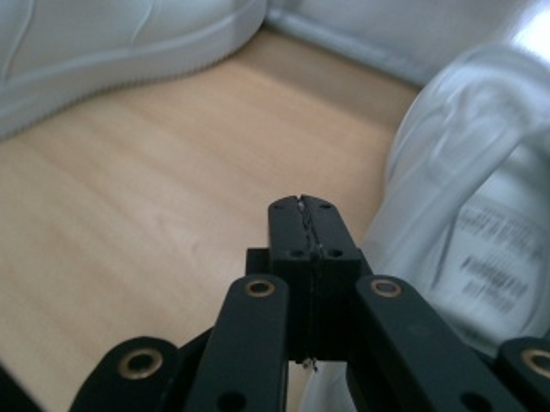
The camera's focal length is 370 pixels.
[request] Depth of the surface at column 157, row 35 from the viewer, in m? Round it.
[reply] 0.26 m
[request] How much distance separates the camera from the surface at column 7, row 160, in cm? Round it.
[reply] 24 cm
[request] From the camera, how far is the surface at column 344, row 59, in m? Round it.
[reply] 0.31 m
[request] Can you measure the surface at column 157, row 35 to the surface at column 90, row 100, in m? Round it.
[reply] 0.07 m
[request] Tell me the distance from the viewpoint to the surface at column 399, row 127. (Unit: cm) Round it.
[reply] 24 cm
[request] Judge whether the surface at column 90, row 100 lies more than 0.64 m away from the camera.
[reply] no
